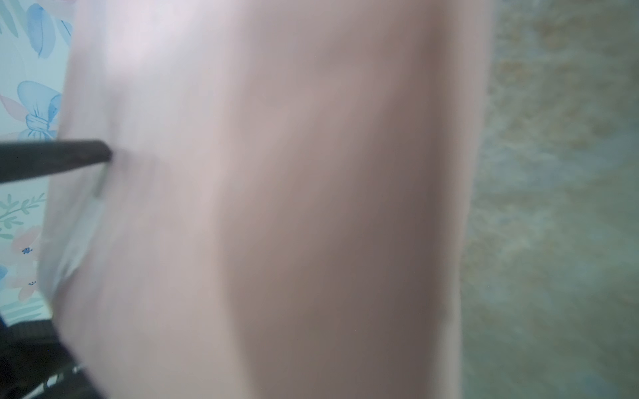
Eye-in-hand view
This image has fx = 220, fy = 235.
Question: how far is the point at <491, 171> from the point at <551, 73> in real life
Use cm.
Answer: 2.8 centimeters.

Question: what depth is the point at <518, 242> at
Use cm.
Answer: 6.3 centimeters.

Question: Depth estimate for the point at <551, 73>, please. Use cm.
Answer: 6.3 centimeters.

Question: Is the point at <482, 116> in excess of 4 centimeters from the lens? Return a boolean.
Answer: True

Question: quick check: the point at <518, 56> or the point at <53, 73> closer to cam?
Answer: The point at <518, 56>.

Question: Could you estimate how far the point at <481, 176> is from the camera? Use cm.
Answer: 6.9 centimeters.

